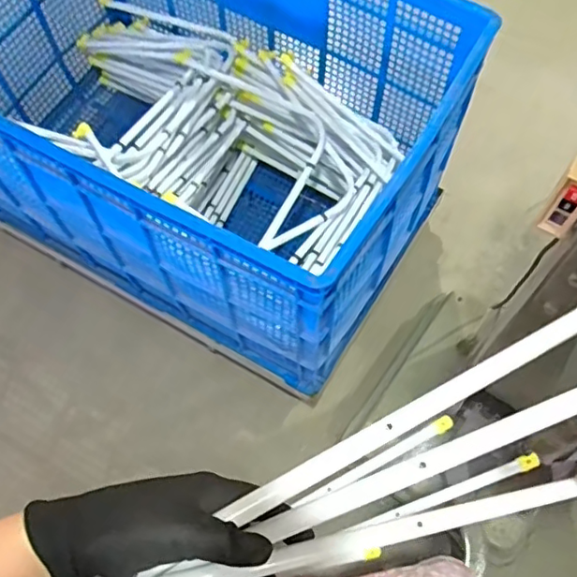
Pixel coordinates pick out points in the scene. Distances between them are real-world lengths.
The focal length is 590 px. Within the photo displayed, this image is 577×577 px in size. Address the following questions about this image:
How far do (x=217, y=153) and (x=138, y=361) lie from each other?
564mm

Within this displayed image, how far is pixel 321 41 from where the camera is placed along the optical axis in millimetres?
1451

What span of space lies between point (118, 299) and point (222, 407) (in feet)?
1.345

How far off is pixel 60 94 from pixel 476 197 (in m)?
1.224

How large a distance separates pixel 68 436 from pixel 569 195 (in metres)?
1.285

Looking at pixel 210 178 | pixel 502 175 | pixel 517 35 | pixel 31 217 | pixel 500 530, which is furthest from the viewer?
pixel 517 35

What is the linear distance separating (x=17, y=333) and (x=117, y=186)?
0.654 meters

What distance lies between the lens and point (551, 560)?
1273 mm

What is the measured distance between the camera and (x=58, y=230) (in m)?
1.409

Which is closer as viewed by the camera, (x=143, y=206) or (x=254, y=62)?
(x=143, y=206)

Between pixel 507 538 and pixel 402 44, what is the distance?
1124mm

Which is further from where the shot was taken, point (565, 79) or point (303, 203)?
point (565, 79)

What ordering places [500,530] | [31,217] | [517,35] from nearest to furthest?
[500,530] < [31,217] < [517,35]

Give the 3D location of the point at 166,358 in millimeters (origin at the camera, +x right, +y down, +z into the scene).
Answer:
(-312, 188, 1517)

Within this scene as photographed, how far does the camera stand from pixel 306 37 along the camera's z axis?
4.865 ft

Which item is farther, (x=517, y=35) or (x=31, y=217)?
(x=517, y=35)

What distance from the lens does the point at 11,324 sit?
1542mm

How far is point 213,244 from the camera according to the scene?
1.007 meters

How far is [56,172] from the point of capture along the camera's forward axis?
43.16 inches

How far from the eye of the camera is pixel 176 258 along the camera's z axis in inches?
44.78

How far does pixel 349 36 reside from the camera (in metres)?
1.398

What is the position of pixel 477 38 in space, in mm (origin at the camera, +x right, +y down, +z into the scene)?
(352, -451, 1151)

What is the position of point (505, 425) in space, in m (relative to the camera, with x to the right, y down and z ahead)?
(0.146, 0.093, 0.378)
